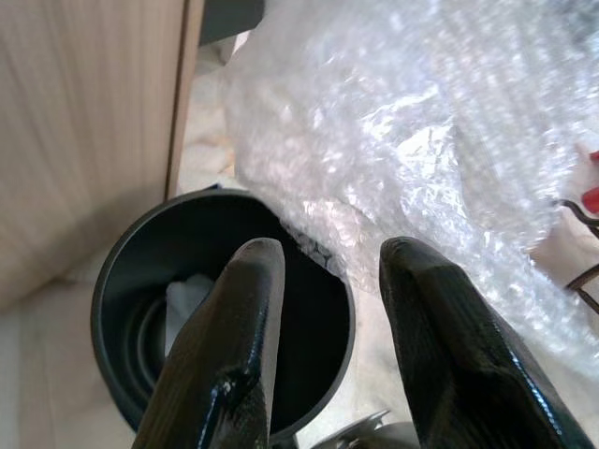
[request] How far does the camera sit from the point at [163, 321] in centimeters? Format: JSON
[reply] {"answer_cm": 62.8}
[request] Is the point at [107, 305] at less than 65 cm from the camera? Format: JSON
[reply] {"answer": true}
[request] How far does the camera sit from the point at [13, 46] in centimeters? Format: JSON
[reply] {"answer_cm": 23.0}
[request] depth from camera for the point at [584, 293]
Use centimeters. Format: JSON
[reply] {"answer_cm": 86.2}
